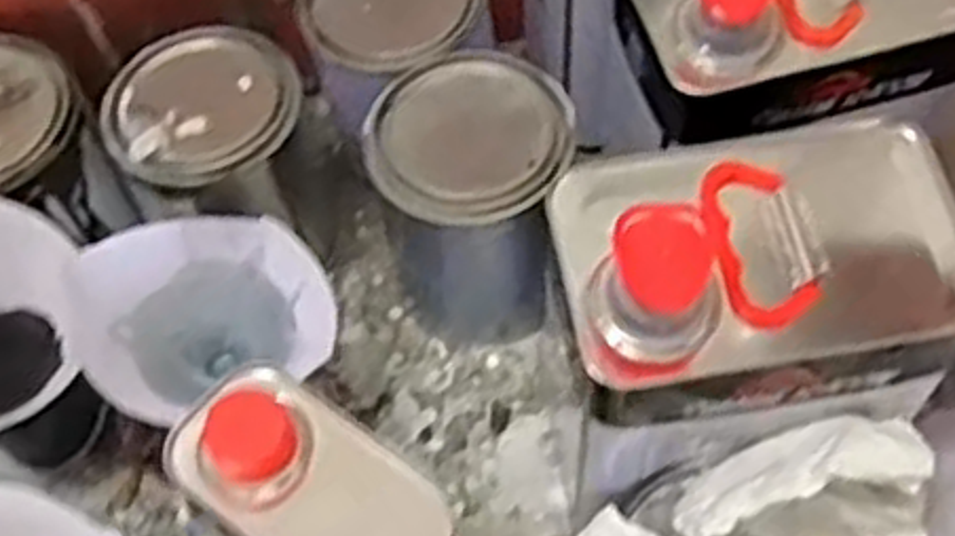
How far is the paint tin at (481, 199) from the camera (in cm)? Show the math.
Endpoints: (470, 51), (470, 347)
Physical span ~ 16.4 cm
Span in the image = 347 - 51 = 296 px
Focal length ~ 1240 px
Distance from the camera = focal length * physical span / span in the image = 1240 * 16.4 / 296 = 68.7 cm
